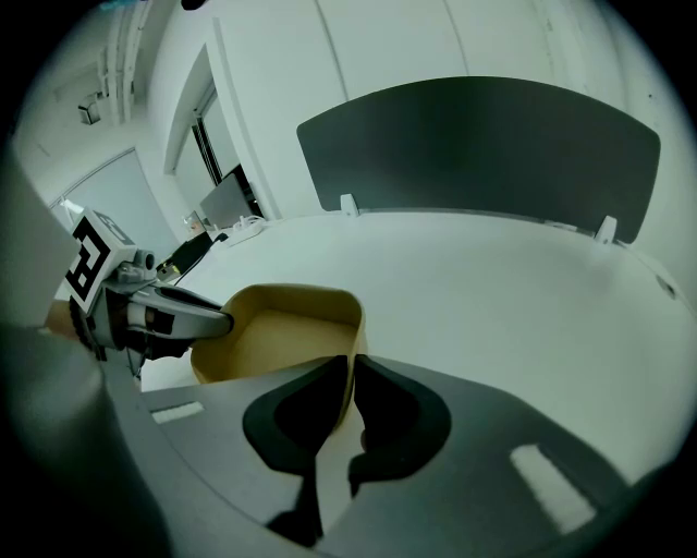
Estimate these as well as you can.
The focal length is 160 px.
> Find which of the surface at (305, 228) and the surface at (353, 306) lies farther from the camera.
The surface at (305, 228) is the more distant one.
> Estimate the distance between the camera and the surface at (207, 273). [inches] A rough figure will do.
It's roughly 16 inches from the lens.
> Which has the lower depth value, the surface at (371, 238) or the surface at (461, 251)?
The surface at (461, 251) is closer to the camera.
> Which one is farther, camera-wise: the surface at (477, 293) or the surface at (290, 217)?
My answer is the surface at (290, 217).
